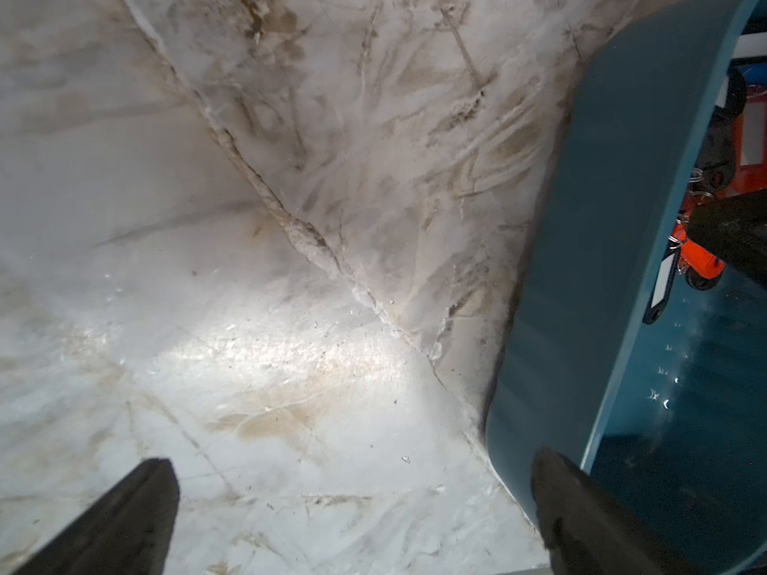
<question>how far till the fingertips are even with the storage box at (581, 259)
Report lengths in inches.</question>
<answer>around 2.8 inches</answer>
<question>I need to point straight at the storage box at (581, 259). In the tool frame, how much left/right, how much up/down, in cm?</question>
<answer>right by 8.8 centimeters and up by 2.0 centimeters</answer>
